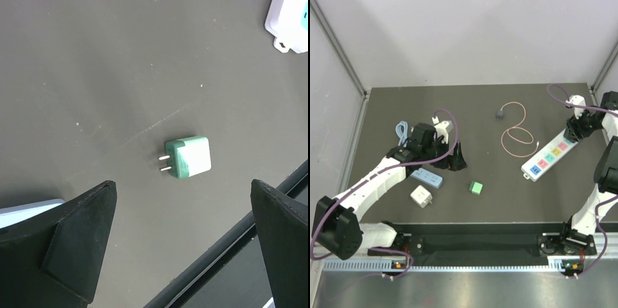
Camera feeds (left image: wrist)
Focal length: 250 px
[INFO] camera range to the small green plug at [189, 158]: 0.275 metres
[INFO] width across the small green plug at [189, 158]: 0.052 metres
